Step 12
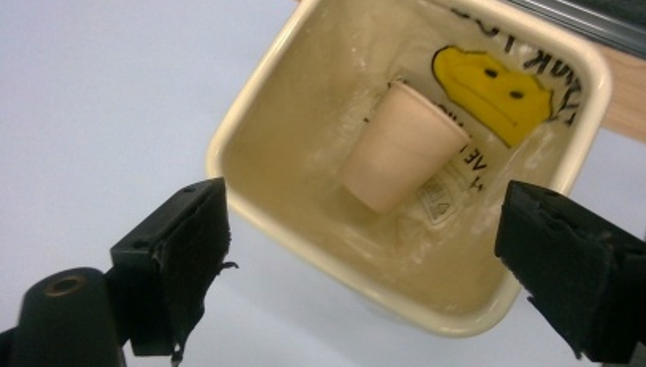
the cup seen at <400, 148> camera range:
9.3 inches
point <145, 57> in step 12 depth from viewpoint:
14.1 inches
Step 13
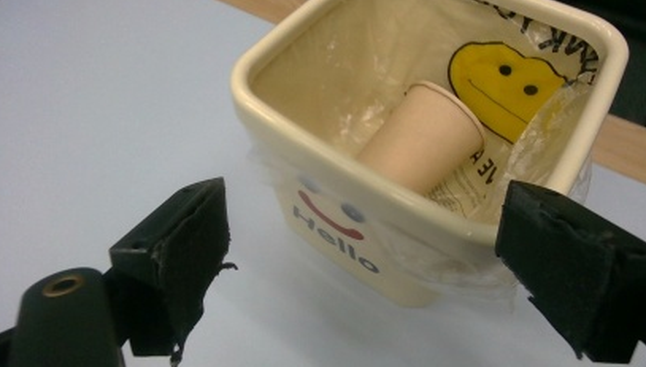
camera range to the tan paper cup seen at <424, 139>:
9.2 inches
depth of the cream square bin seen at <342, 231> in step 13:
7.9 inches
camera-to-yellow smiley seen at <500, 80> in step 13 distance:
9.2 inches
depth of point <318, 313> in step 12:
11.3 inches
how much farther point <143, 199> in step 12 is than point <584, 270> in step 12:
10.1 inches
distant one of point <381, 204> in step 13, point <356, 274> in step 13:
point <356, 274> in step 13
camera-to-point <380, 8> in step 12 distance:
8.4 inches
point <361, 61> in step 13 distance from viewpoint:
10.3 inches
